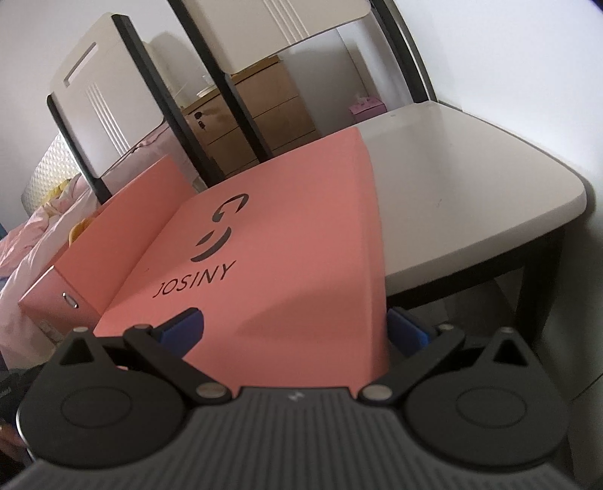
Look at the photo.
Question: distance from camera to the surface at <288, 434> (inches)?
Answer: 1.7in, roughly.

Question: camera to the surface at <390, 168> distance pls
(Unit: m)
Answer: I'd estimate 0.276m.

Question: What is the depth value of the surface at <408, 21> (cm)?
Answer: Somewhere near 32.3cm.

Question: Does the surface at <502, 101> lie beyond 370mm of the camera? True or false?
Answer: false

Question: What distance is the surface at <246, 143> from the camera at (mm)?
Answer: Approximately 973mm.

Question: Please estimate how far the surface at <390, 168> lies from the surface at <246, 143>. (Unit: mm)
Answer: Roughly 801mm in a straight line.

